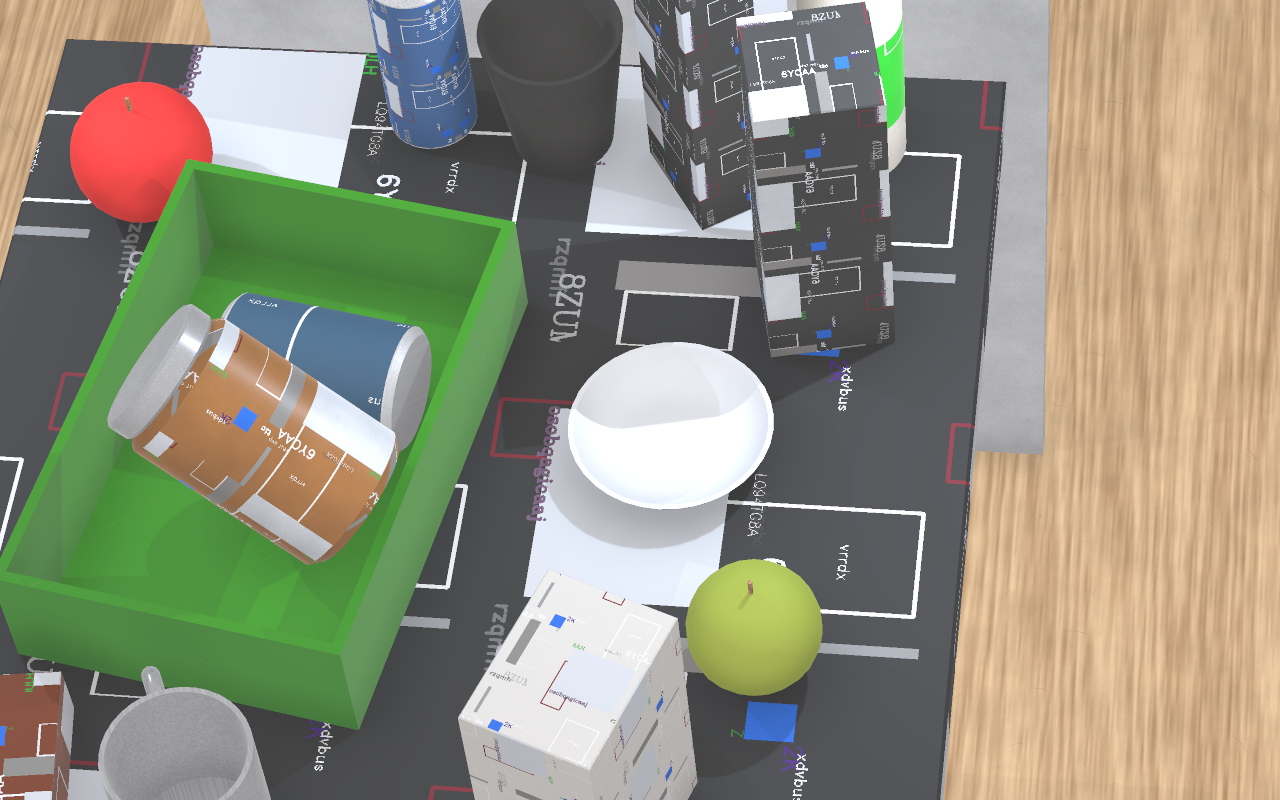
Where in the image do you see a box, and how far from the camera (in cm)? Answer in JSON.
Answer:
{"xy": [582, 703], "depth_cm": 196.4}

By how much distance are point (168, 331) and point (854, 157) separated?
1.242 feet

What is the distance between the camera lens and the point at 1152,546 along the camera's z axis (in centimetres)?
310.6

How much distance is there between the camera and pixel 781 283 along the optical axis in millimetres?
2228

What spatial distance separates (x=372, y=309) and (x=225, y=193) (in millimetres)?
108

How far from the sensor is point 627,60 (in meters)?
2.840

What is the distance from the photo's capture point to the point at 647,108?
2.342m

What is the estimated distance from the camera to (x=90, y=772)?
2151mm

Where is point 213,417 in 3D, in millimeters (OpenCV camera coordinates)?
(-222, 9, 2077)

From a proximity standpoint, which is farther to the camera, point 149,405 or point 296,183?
point 296,183

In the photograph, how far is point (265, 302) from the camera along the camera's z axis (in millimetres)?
2242

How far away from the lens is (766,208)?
2.174 m

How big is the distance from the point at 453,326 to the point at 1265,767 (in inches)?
37.00

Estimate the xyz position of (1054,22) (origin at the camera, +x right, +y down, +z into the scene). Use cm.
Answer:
(35.7, -32.5, 343.2)

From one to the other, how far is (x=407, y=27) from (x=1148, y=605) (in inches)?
39.61

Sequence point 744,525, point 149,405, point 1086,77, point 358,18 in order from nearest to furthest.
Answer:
point 149,405 < point 744,525 < point 358,18 < point 1086,77

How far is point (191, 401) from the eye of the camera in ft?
6.803

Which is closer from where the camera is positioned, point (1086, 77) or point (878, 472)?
point (878, 472)
